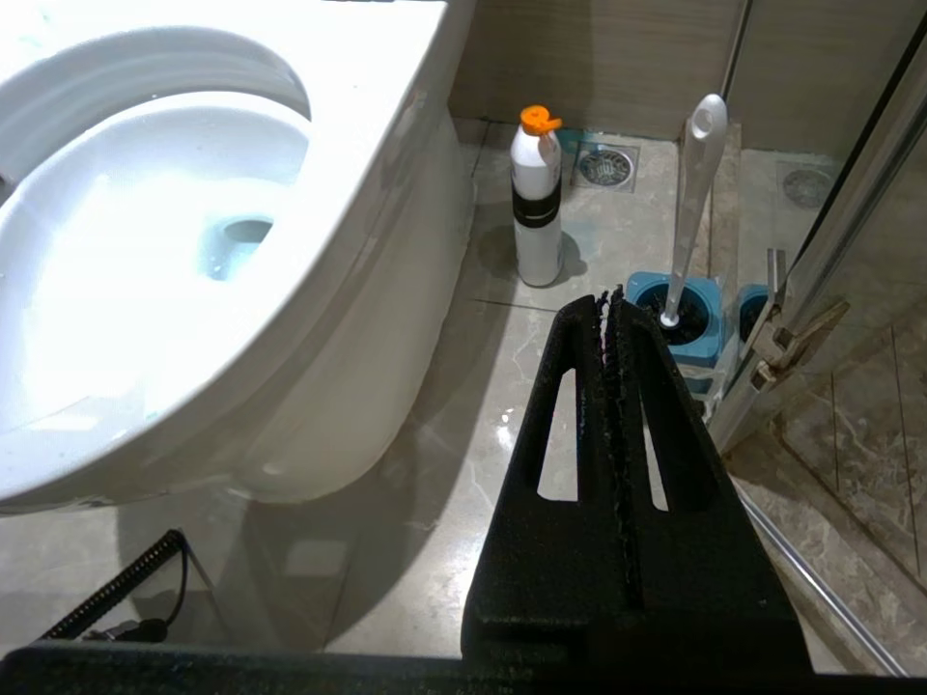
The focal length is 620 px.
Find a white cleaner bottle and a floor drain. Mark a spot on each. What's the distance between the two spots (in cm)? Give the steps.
White cleaner bottle: at (534, 146), depth ~ 68.0 cm
Floor drain: at (804, 184), depth ~ 95.9 cm
Difference across the image ~ 41.9 cm
Depth difference = 95.9 - 68.0 = 27.9 cm
Straight-line distance = sqrt(difference across the image**2 + depth difference**2) = sqrt(41.9**2 + 27.9**2) = 50.3 cm
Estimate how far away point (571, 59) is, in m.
0.929
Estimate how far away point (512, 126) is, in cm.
105.1
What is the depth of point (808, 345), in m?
0.439
